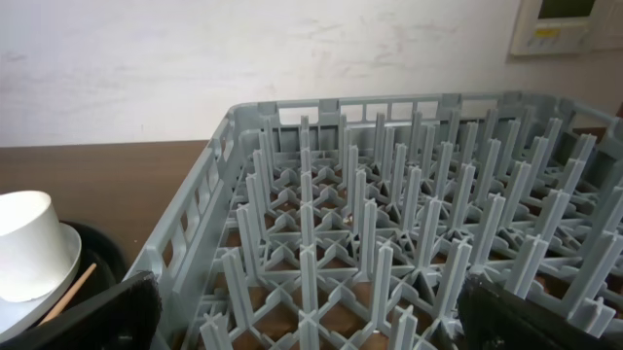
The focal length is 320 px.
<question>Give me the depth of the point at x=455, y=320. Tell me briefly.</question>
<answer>Its depth is about 0.248 m.</answer>
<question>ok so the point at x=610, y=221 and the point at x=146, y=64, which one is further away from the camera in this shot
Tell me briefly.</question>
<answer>the point at x=146, y=64</answer>
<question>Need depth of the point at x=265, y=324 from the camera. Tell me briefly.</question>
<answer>It's roughly 0.264 m from the lens.</answer>
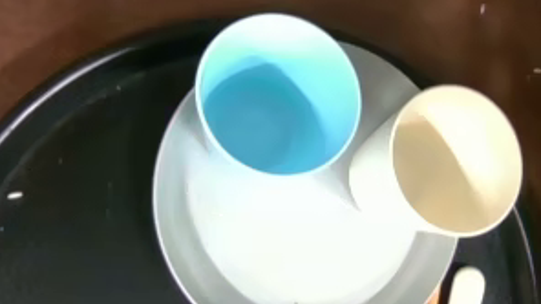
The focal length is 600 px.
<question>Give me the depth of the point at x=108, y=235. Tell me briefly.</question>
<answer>Its depth is about 0.339 m.</answer>
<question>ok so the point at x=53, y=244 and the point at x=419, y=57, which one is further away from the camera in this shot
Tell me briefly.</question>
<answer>the point at x=419, y=57</answer>
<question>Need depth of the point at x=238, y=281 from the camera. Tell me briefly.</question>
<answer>It's roughly 0.347 m from the lens.</answer>
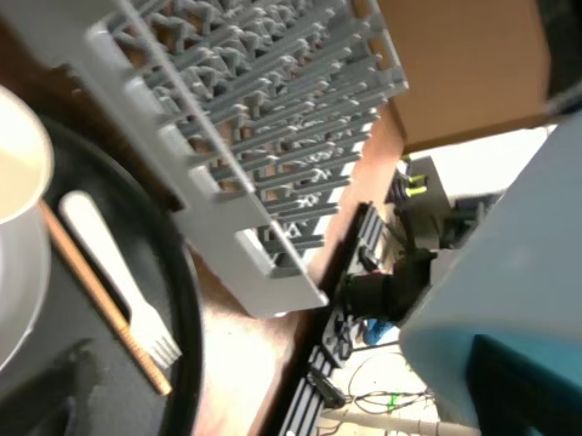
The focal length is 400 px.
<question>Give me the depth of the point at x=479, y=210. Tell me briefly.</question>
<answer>Its depth is about 2.383 m.</answer>
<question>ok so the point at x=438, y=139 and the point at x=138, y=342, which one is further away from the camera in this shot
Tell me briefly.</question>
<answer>the point at x=438, y=139</answer>
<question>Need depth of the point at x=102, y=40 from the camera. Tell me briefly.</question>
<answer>It's roughly 0.271 m from the lens.</answer>
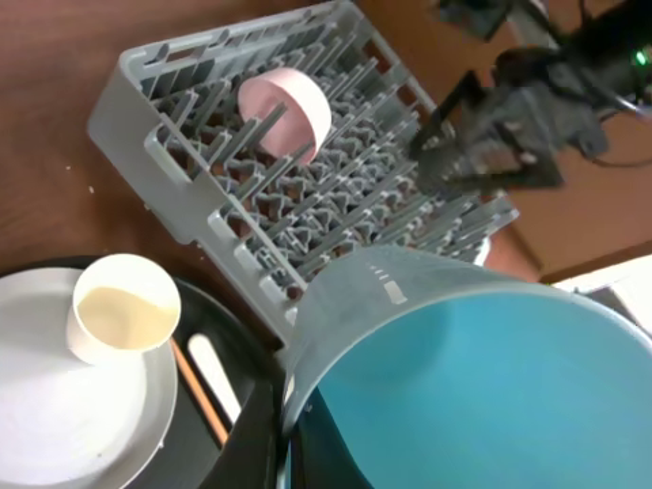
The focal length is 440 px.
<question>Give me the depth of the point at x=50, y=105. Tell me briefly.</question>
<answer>Its depth is about 0.435 m.</answer>
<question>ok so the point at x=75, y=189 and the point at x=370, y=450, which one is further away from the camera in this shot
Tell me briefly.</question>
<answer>the point at x=75, y=189</answer>
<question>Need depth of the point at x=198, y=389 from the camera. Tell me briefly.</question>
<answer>It's roughly 0.401 m from the lens.</answer>
